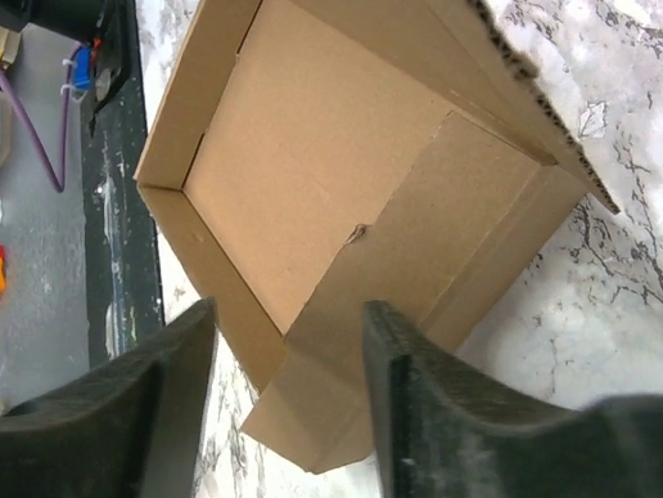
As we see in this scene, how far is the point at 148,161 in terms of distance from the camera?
0.948ft

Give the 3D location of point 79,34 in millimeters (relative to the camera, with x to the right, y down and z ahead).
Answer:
(-243, -206, 472)

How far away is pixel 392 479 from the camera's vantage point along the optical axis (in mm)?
101

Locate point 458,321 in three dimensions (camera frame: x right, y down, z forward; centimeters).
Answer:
(3.8, 2.2, 15.6)

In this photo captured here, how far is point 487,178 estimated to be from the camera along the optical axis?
12.5 centimetres

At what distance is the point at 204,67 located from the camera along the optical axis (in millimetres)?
269

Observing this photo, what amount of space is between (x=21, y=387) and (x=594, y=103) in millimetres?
619

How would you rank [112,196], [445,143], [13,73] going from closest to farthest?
[445,143] → [112,196] → [13,73]

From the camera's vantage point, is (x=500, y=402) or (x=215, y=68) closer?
(x=500, y=402)

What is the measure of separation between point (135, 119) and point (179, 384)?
1.210 ft

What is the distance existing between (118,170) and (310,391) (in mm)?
335

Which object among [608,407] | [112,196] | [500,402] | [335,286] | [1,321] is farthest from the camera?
[1,321]

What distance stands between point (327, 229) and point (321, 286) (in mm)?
68

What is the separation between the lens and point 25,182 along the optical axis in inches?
25.85

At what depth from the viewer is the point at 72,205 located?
50.1cm

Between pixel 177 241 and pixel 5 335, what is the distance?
20.51 inches

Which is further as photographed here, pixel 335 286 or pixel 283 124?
pixel 283 124

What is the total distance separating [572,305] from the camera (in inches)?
6.12

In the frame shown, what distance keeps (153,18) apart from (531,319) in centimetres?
39.3

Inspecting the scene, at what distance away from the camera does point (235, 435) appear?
267mm

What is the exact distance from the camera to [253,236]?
254 millimetres

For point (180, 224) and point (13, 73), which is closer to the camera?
point (180, 224)

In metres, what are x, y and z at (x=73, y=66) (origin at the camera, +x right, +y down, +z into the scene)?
(-0.286, -0.203, 0.546)
